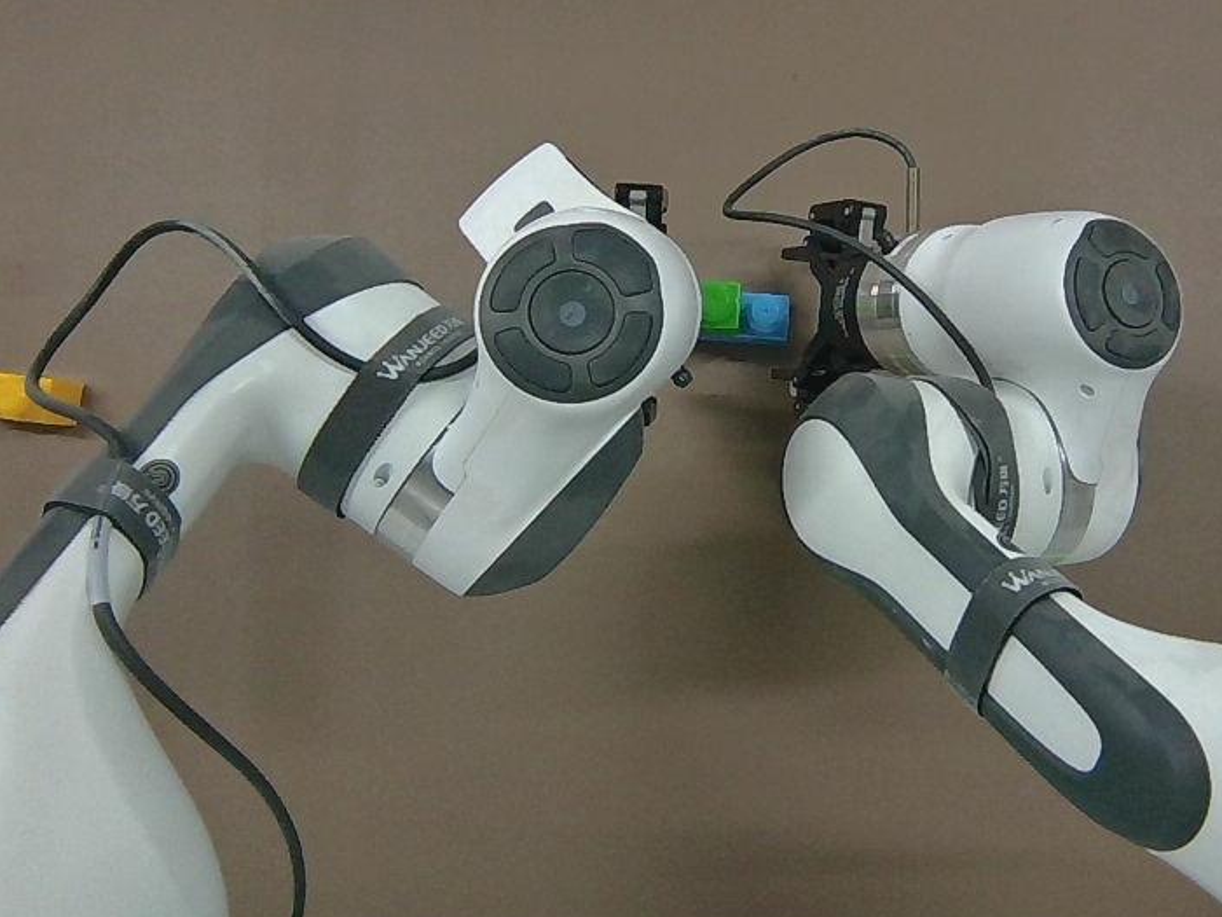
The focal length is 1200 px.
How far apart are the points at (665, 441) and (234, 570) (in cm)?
31.3
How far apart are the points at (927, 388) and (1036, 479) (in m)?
0.065
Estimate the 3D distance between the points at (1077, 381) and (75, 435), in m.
0.703
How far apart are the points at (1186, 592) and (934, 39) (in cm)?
43.7
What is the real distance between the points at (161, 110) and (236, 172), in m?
0.074
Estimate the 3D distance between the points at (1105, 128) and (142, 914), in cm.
75.0
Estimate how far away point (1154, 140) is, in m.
0.877
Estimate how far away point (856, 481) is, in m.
0.527
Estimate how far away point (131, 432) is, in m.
0.439
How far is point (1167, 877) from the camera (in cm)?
81.6
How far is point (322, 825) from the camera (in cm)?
81.6
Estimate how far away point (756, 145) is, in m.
0.878
